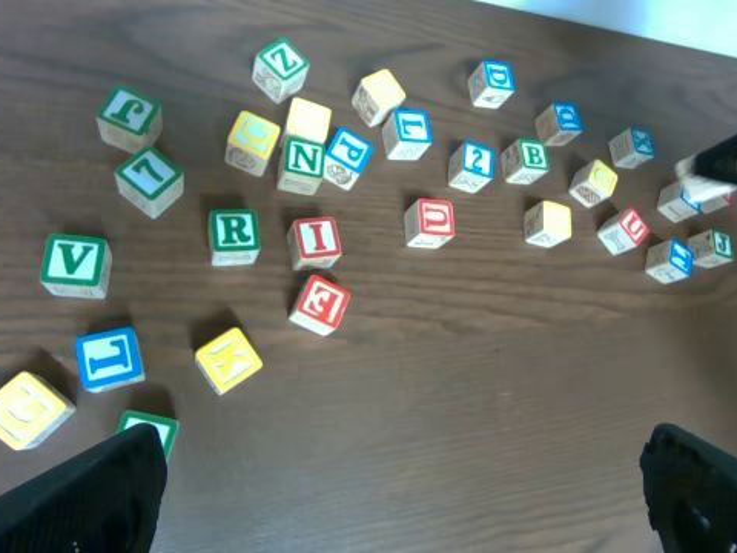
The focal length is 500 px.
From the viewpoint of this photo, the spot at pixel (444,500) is 36.3 centimetres away.
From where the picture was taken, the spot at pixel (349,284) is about 38.6 centimetres away.
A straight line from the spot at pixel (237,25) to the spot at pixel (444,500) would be 41.0 centimetres long.
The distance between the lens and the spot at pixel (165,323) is 33.6 centimetres.
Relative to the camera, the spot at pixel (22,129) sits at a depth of 34.1 centimetres.
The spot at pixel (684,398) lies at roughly 46.7 centimetres from the camera.
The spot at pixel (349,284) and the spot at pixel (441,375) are 10.1 centimetres apart.
